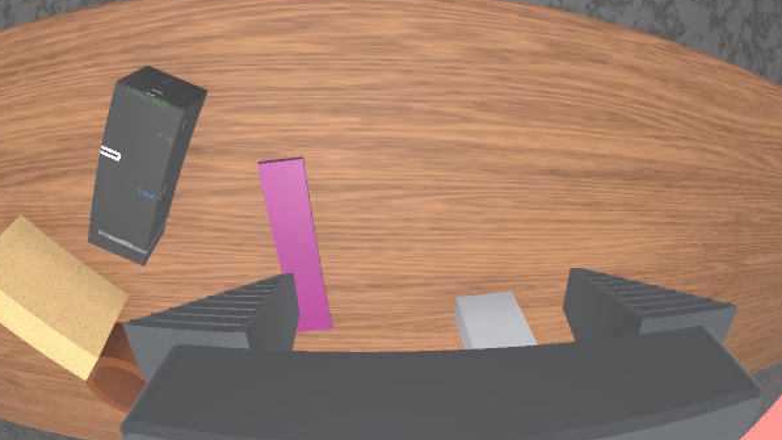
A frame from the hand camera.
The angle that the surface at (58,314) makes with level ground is 90°.
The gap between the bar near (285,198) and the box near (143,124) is 0.05 m.
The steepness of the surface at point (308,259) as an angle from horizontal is 0°.
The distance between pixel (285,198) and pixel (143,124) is 0.12 m.
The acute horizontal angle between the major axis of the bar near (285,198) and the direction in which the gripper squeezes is 89°.
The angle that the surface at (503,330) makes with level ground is 90°.
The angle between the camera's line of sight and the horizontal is 58°.
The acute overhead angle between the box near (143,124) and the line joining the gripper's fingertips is 59°.
